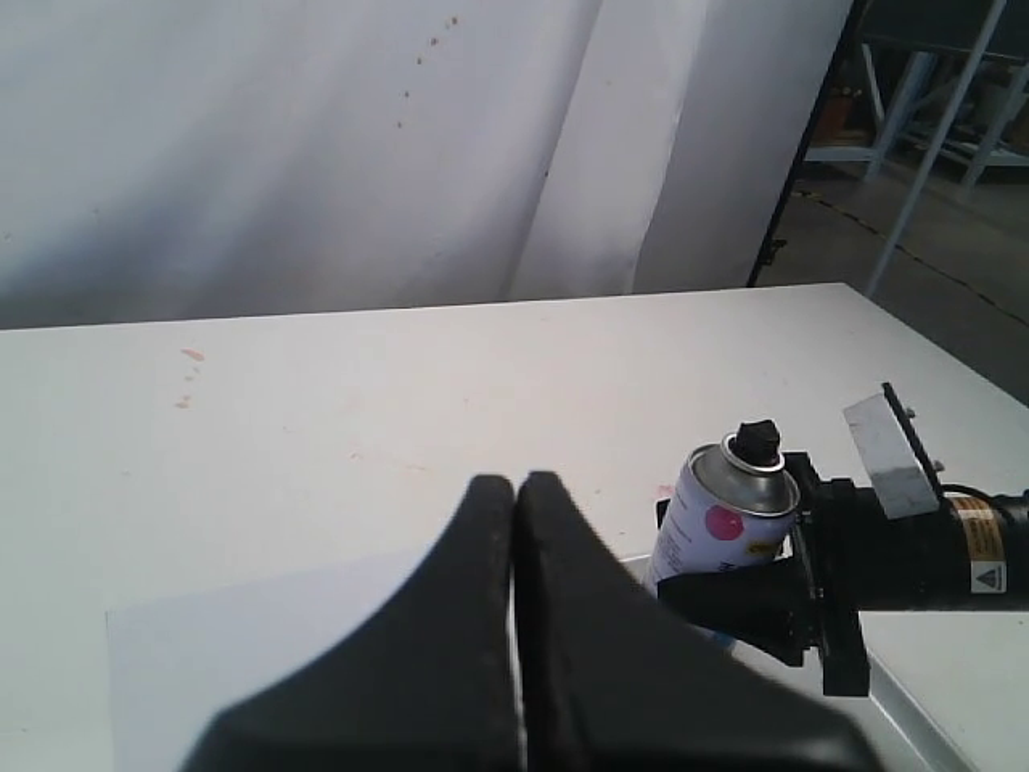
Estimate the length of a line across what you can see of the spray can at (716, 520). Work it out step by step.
Actual size ≈ 5.9 cm
Edges: (697, 450), (730, 567)
Size in the image = √((730 - 697)² + (567 - 450)²) = 122 px
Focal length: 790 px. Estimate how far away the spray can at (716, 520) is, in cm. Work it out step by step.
Depth = focal length × actual size / size in the image = 790 × 5.9 / 122 = 38.2 cm
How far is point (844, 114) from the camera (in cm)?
405.1
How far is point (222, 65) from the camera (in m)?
0.74
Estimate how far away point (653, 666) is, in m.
0.07
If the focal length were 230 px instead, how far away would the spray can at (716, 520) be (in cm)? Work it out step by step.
Depth = focal length × actual size / size in the image = 230 × 5.9 / 122 = 11.1 cm
